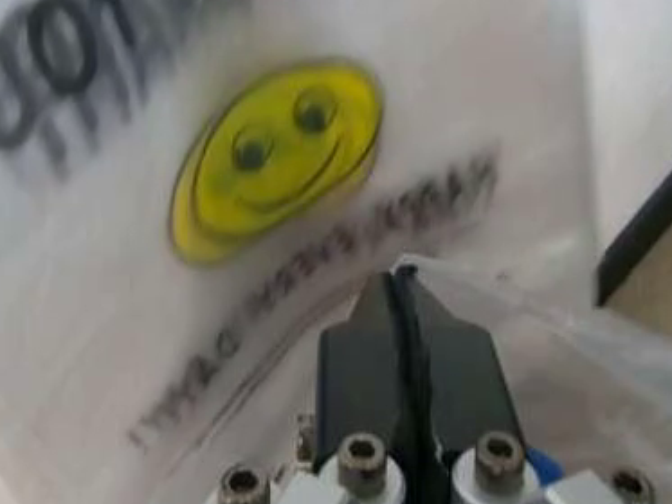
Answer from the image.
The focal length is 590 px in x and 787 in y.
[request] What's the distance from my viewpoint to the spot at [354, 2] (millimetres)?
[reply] I'd estimate 290 mm.
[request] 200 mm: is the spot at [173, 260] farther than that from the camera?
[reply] Yes
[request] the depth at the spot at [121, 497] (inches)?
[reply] About 11.2 in from the camera.
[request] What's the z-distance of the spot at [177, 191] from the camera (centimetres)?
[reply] Its depth is about 28.5 cm.
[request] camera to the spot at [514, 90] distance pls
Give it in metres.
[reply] Around 0.316 m.
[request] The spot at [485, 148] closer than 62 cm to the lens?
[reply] Yes
